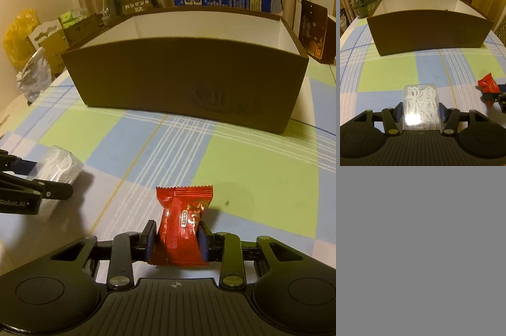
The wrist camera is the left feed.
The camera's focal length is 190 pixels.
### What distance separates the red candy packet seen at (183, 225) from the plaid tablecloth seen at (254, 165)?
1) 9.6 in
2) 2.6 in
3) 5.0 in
3

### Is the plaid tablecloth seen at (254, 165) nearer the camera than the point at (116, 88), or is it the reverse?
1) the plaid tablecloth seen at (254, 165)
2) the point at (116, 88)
1

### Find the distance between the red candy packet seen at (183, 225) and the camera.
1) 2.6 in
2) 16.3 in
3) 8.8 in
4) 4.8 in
4

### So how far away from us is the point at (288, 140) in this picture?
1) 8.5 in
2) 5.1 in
1

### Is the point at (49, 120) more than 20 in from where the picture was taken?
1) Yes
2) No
2

